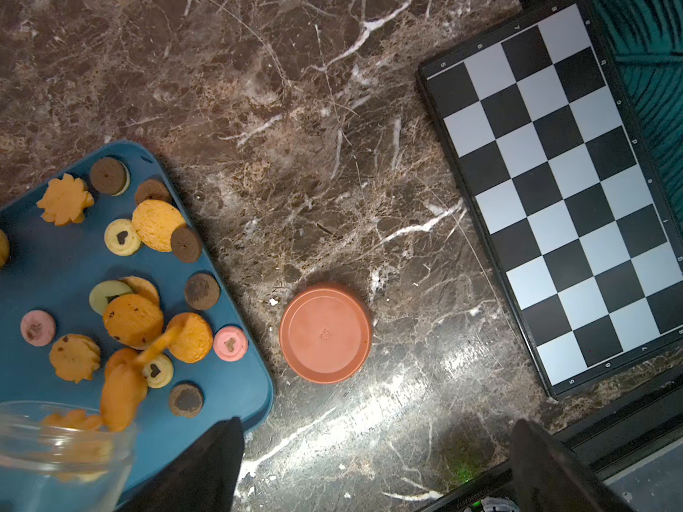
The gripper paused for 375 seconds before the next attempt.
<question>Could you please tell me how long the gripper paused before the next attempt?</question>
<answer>The gripper paused for 375 seconds.</answer>
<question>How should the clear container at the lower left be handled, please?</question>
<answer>Gently, keeping it upright</answer>
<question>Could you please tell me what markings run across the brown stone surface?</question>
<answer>Pale, irregular veins</answer>
<question>Report the horizontal and vertical correction that brings the gripper in line with the chessboard seen at 565,200.</question>
<answer>15.1 centimeters right, then 2.6 centimeters up</answer>
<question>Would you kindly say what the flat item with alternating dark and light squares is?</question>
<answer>A chessboard</answer>
